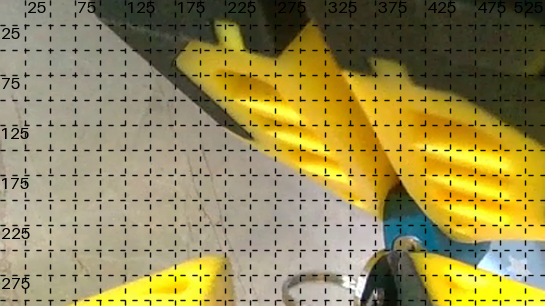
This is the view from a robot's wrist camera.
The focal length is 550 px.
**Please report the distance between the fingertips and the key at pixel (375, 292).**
1.0 centimetres, roughly.

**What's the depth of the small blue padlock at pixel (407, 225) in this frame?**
The small blue padlock at pixel (407, 225) sits about 9.5 centimetres away.

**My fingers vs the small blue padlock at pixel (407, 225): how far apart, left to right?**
It's 1.5 centimetres to the right.

